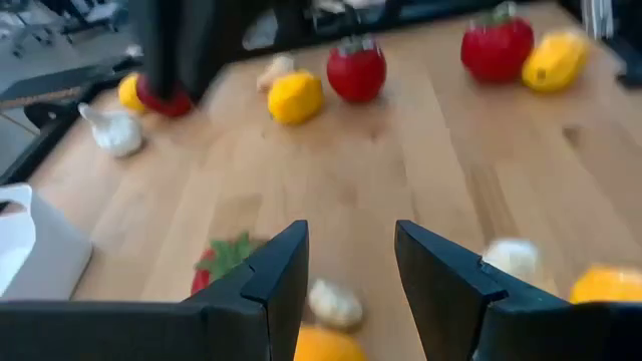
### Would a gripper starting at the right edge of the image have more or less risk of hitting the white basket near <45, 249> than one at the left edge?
less

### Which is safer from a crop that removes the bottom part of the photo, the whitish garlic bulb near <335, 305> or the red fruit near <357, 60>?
the red fruit

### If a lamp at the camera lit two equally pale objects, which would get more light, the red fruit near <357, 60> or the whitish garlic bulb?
the whitish garlic bulb

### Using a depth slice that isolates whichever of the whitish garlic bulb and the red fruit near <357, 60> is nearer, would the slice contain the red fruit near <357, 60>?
no

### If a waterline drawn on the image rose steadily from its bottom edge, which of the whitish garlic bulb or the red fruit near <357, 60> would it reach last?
the red fruit

